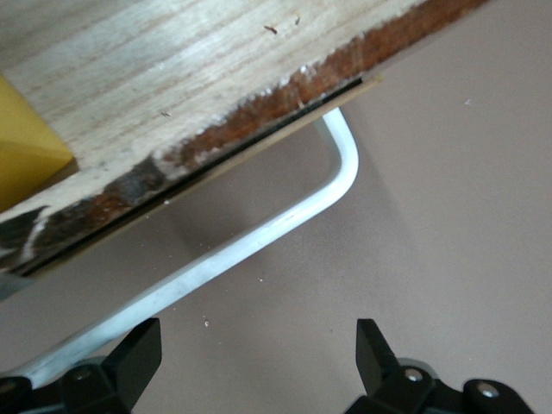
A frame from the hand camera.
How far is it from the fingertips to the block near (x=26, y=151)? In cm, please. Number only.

12.3

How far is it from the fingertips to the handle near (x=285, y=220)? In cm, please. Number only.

6.6

